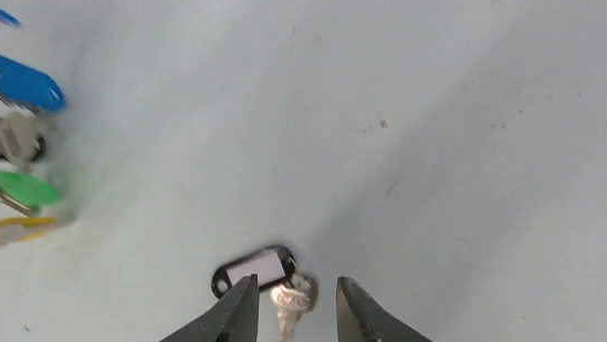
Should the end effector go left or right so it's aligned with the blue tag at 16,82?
Left.
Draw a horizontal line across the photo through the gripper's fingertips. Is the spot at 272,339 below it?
Yes.
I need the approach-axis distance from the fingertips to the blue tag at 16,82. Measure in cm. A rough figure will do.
~11 cm.
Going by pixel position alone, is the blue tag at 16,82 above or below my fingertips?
Above.
